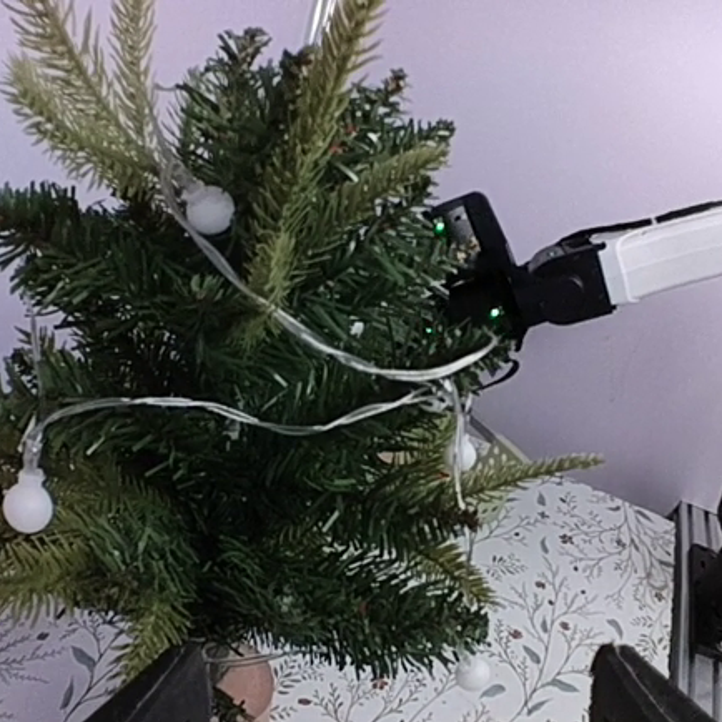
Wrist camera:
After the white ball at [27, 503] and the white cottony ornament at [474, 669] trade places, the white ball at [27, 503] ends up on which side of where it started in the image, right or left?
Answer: Right
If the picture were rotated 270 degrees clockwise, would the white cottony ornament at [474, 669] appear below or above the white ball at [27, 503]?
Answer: Above
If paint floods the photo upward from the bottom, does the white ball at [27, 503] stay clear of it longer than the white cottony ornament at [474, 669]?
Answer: Yes
